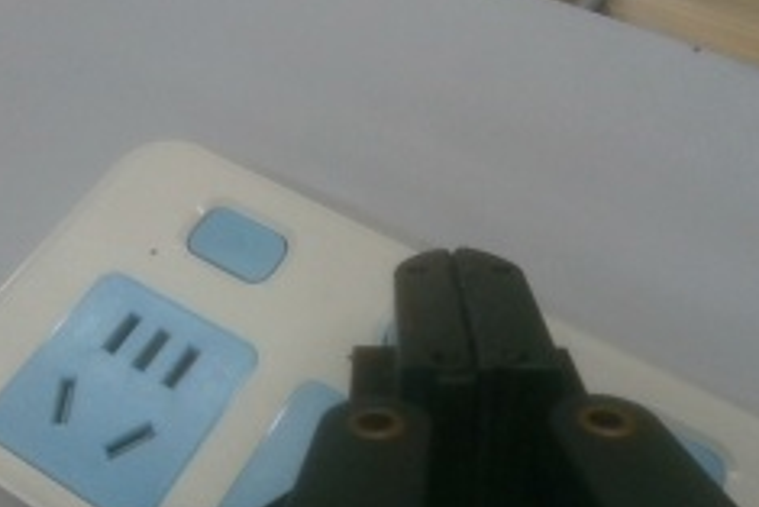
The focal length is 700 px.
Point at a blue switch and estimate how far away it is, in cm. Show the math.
Location: (240, 243)
Edge pixels: (197, 223), (278, 264)
Size in pixels = sqrt((278 - 197)^2 + (264 - 223)^2) = 91 px
True size ≈ 1.8 cm
Depth = focal length * true size / size in pixels = 700 * 1.8 / 91 = 13.8 cm
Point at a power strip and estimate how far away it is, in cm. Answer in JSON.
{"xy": [37, 314], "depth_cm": 12.3}
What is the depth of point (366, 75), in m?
0.196
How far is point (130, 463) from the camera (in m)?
0.111
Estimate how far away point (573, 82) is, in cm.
19.7
